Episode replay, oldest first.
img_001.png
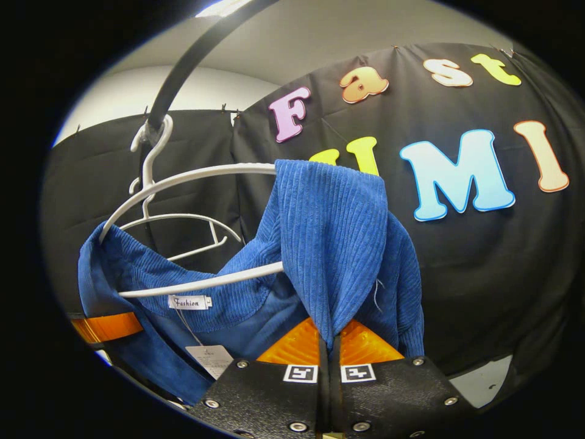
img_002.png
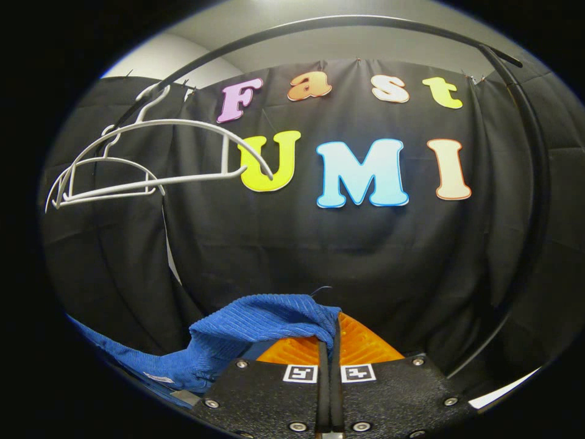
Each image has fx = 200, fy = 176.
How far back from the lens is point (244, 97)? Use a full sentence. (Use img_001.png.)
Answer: The camera sees point (244, 97) at a depth of 75.7 inches.
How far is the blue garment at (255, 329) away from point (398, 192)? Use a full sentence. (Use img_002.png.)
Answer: The actual distance between the blue garment at (255, 329) and point (398, 192) is close to 27.1 inches.
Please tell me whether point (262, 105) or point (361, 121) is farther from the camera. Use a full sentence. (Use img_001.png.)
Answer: Of point (262, 105) and point (361, 121), the more remote from the camera is point (262, 105).
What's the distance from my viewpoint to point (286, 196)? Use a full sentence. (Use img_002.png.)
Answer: Point (286, 196) is at a depth of 30.4 inches.
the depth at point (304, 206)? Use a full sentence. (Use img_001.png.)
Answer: The camera sees point (304, 206) at a depth of 4.4 inches.
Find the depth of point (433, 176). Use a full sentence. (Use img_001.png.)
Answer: The image puts point (433, 176) at a depth of 18.7 inches.
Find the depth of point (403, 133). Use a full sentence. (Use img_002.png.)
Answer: The estimated depth of point (403, 133) from the camera is 24.0 inches.
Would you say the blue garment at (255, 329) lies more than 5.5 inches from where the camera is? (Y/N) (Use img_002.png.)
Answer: N
